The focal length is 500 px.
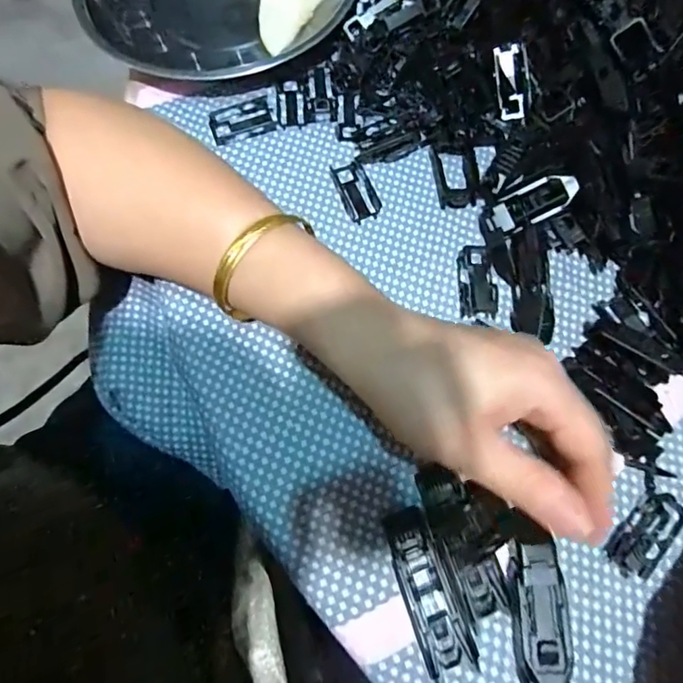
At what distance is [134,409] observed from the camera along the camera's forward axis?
0.302 metres

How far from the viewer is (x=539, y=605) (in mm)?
221

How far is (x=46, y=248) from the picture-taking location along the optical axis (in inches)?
9.46

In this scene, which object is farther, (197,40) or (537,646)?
(197,40)

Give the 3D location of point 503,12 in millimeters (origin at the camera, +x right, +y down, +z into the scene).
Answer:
(101, -204, 286)

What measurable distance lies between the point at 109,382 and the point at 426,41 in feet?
0.924

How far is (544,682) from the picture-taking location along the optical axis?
0.214 m

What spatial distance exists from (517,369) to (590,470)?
0.158 feet

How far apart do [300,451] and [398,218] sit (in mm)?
141

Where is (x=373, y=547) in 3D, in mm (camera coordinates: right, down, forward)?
(16, 94, 241)

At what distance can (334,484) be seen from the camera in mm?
249

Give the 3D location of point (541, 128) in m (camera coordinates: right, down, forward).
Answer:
(0.120, -0.127, 0.281)

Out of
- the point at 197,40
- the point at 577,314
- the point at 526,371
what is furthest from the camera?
the point at 197,40

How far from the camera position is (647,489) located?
243 millimetres

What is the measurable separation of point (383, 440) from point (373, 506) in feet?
0.100

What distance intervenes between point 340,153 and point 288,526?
0.211m

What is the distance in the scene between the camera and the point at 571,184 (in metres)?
0.251

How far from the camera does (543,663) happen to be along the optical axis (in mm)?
216

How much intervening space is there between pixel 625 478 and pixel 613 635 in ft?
0.221

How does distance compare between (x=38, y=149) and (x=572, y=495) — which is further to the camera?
(x=38, y=149)

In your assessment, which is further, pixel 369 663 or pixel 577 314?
pixel 577 314

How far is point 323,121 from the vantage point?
306mm

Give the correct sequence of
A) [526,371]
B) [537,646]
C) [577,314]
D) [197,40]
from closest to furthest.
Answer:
[526,371] < [537,646] < [577,314] < [197,40]
